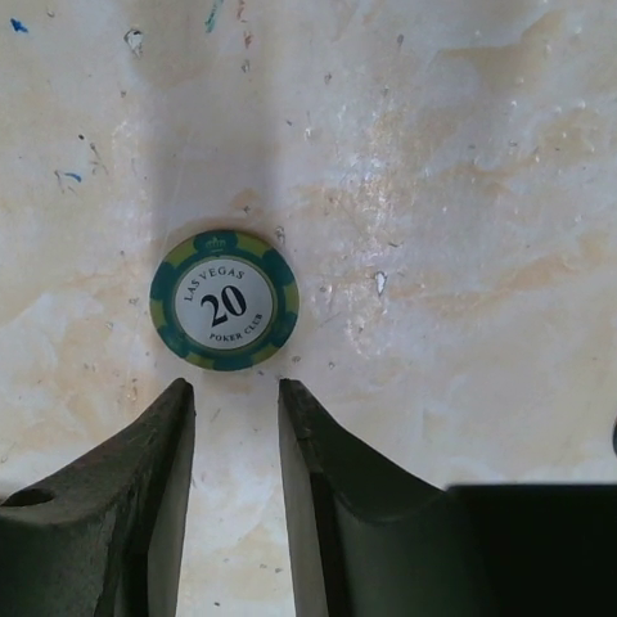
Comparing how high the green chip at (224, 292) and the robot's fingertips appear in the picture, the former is higher.
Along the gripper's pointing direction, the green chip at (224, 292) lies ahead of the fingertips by 19mm.
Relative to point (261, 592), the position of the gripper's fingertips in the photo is higher.
